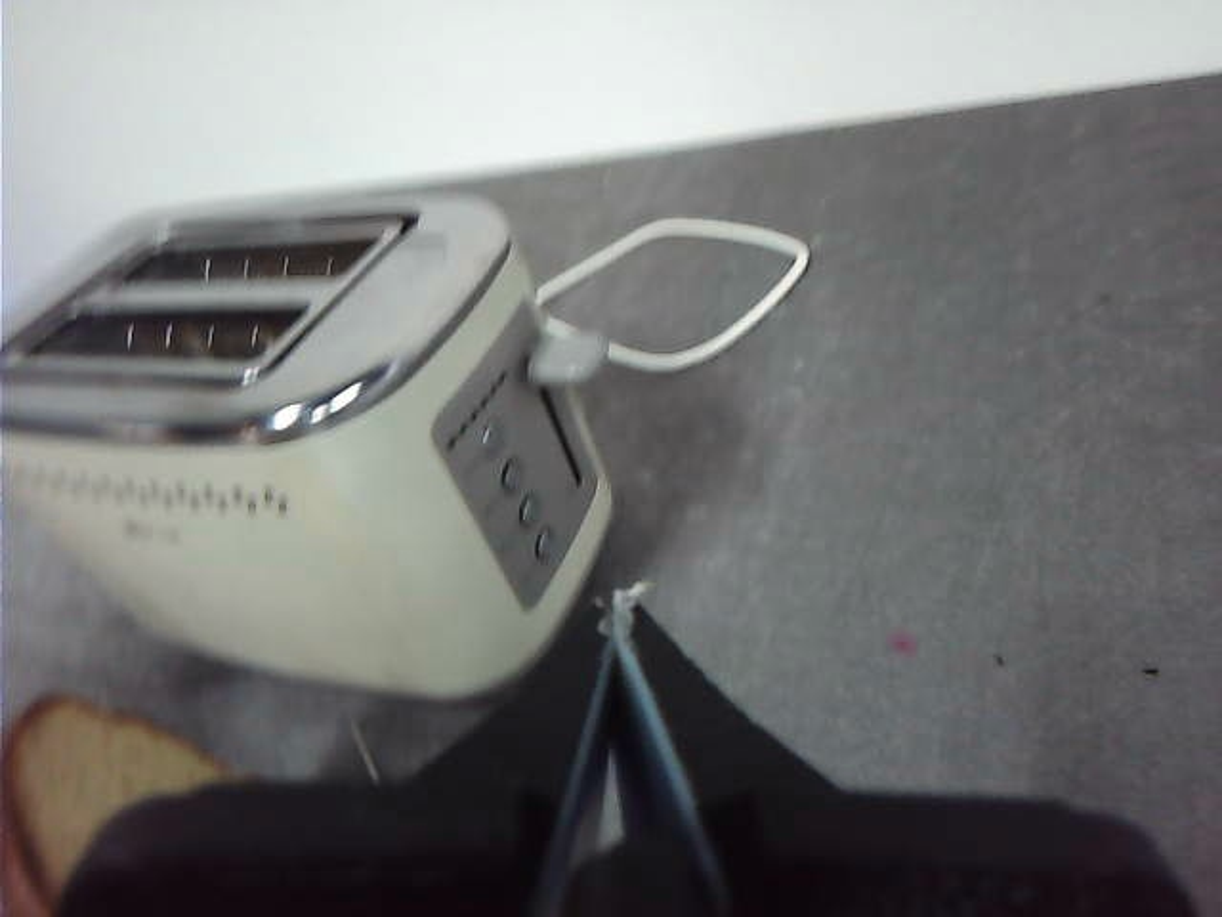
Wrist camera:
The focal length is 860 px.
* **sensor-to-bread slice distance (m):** 0.262
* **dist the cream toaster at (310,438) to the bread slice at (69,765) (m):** 0.122
